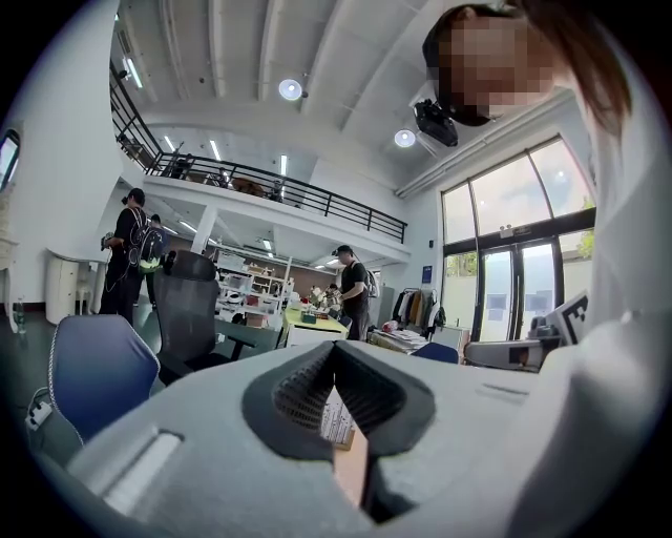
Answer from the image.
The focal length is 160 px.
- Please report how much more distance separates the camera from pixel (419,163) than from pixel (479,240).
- 1.66 meters.
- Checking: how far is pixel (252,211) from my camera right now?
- 3.19 meters.
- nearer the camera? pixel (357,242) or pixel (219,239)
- Pixel (219,239).
